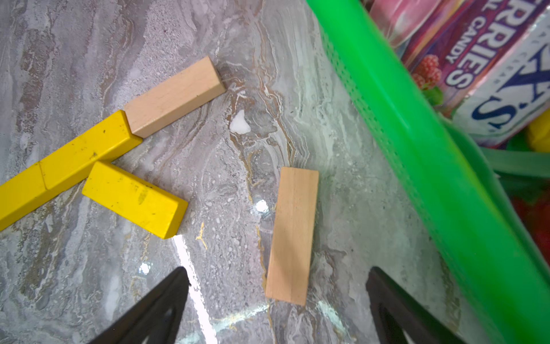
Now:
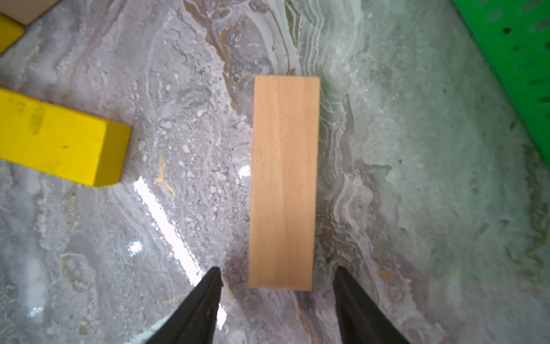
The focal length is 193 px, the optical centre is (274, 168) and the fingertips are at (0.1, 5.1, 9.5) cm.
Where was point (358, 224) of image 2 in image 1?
[321, 289]
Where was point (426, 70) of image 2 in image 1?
[372, 192]
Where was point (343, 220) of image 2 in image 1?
[311, 285]
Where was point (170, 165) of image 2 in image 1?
[207, 229]
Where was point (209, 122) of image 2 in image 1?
[234, 206]
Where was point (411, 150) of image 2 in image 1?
[360, 244]
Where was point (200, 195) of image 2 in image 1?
[222, 251]
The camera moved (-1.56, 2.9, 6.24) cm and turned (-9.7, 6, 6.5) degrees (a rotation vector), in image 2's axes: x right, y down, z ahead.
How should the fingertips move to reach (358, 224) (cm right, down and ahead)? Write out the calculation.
Same point in image 1: (321, 289)
Lens distortion: small
With the camera's turn undone = (321, 289) rotated by (9.7, -6, -6.5) degrees = (307, 241)
Disparity in x = 307 − 358 = -51 px
Pixels from centre = 307 − 274 = 33 px
Depth = (focal length × move right − pixels from centre × move ahead) ÷ disparity = (193 × (-1.56) − 33 × 6.24) ÷ (-51) = (-301.08 − 205.92) ÷ (-51) = -507 ÷ (-51) = 9.9 cm
Right of the camera ≈ 4.3 cm
Down from the camera ≈ 2.7 cm
From the fingertips = (right, down, depth) − fingertips = (4.3, 2.7, 9.9) − (0.1, 5.1, 9.5) = (4.2, -2.4, 0.4) cm
Between the fingers? no
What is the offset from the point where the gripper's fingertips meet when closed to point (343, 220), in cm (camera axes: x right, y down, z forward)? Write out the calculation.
Same point in image 1: (311, 285)
Lens distortion: small
With the camera's turn undone = (311, 285) rotated by (9.7, -6, -6.5) degrees = (298, 239)
Disparity in x = 298 − 343 = -45 px
Pixels from centre = 298 − 274 = 24 px
Depth = (focal length × move right − pixels from centre × move ahead) ÷ disparity = (193 × (-1.56) − 24 × 6.24) ÷ (-45) = (-301.08 − 149.76) ÷ (-45) = -450.84 ÷ (-45) = 10.0 cm
Right of the camera ≈ 3.5 cm
Down from the camera ≈ 2.5 cm
From the fingertips = (right, down, depth) − fingertips = (3.5, 2.5, 10.0) − (0.1, 5.1, 9.5) = (3.4, -2.6, 0.5) cm
Between the fingers? no
